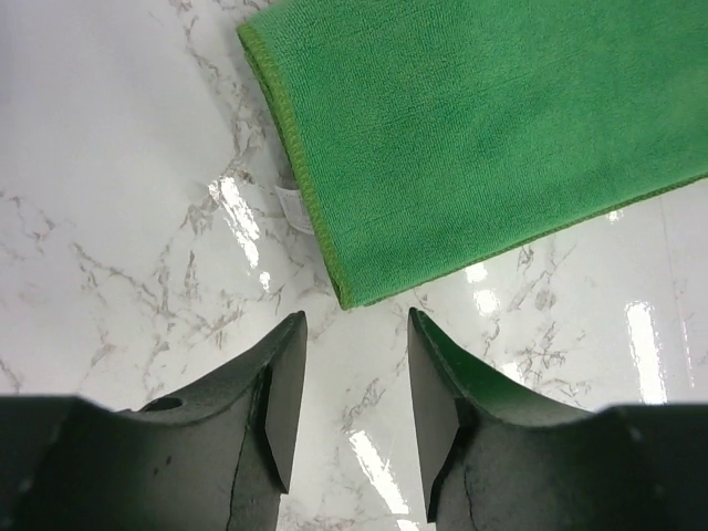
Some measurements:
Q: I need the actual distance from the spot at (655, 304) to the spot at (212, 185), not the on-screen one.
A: Around 26.2 centimeters, point to point.
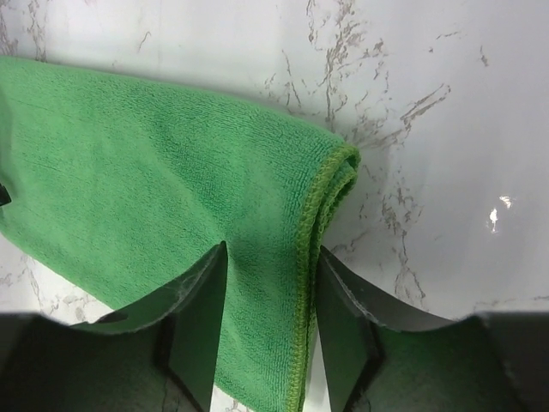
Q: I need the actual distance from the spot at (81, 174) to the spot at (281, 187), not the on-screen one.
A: Around 14.3 centimeters, point to point.
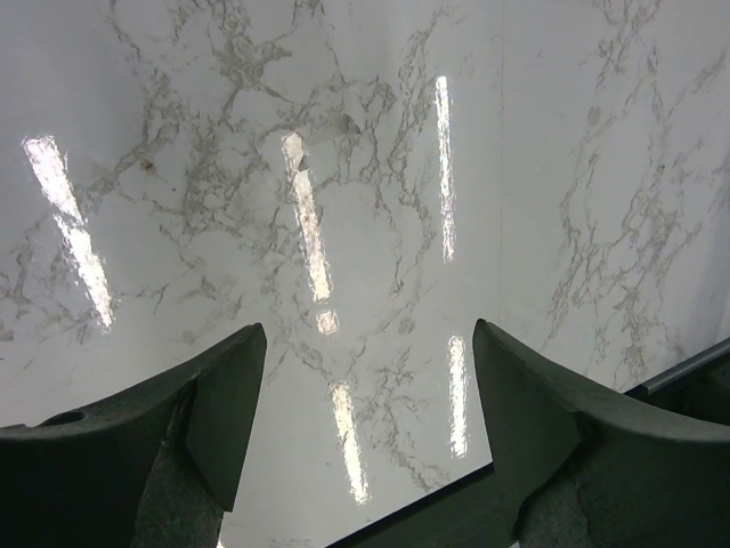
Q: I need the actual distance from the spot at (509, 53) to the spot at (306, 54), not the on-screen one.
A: Around 12.4 centimeters, point to point.
